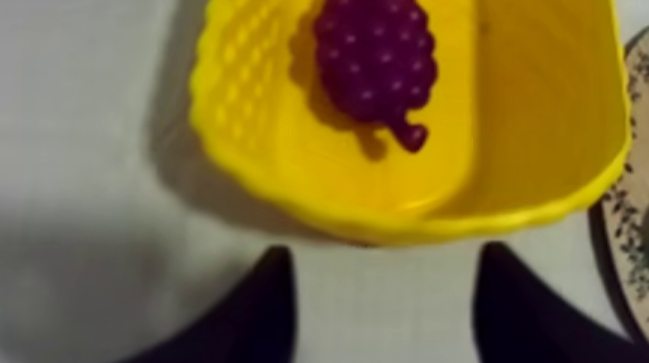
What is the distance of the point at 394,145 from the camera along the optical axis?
0.344 meters

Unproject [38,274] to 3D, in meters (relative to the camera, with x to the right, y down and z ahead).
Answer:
(-0.171, 0.057, 0.311)

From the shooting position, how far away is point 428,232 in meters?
0.215

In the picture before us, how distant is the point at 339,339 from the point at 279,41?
180 millimetres

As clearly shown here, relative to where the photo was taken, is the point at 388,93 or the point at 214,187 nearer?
the point at 388,93

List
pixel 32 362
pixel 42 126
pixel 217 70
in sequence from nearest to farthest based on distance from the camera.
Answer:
pixel 217 70
pixel 32 362
pixel 42 126

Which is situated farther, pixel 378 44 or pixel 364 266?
pixel 364 266

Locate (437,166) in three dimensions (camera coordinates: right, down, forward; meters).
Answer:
(0.068, -0.009, 0.342)

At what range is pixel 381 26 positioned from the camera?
302 mm

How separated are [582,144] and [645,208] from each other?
0.115 meters

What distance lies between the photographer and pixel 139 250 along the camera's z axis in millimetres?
318

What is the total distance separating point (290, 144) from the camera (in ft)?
1.118

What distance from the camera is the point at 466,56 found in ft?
1.190

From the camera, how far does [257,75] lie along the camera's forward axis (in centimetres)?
30.6

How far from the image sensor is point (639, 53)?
360 millimetres

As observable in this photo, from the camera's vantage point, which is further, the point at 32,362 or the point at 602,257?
the point at 602,257

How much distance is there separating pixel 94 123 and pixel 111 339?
130mm

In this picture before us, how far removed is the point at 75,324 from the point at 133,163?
0.102 meters

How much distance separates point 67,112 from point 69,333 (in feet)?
0.443

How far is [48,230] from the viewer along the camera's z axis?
1.042 ft

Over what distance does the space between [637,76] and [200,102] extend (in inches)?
11.85

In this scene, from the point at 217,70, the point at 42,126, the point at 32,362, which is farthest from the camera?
the point at 42,126

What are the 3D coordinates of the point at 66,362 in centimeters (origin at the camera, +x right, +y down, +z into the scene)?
(-15.0, 10.5, 29.9)
